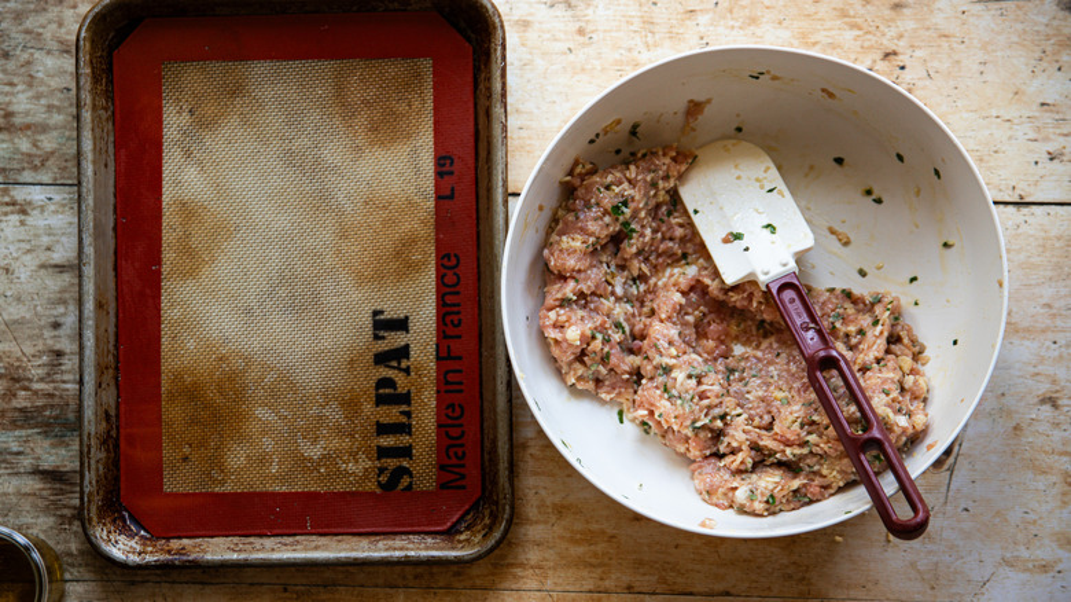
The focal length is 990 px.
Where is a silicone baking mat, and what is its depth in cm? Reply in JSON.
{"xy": [295, 276], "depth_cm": 56.9}
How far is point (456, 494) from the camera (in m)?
0.573
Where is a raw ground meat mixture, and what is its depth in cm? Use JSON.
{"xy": [710, 344], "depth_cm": 56.2}
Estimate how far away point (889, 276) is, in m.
0.568
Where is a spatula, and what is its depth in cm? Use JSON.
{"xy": [769, 256], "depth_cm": 53.8}
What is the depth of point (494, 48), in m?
0.548
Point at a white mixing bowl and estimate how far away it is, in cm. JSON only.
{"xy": [884, 241], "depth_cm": 56.8}
